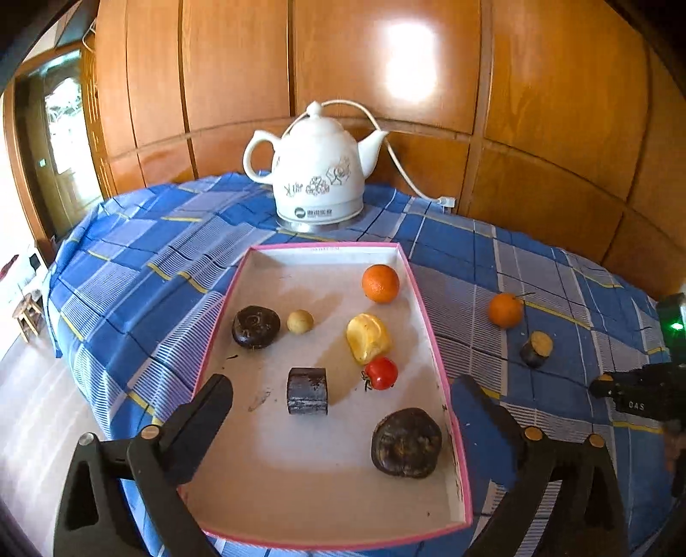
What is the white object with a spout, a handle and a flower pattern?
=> It is an electric kettle.
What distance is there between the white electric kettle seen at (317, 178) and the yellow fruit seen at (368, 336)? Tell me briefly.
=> approx 0.243 metres
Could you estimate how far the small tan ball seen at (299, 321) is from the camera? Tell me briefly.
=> It's roughly 0.236 metres from the lens.
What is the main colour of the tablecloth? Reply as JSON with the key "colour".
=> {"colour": "blue"}
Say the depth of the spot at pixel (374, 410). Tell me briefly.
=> I'd estimate 0.192 metres.
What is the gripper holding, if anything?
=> Nothing
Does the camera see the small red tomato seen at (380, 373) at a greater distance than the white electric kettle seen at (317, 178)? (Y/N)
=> N.
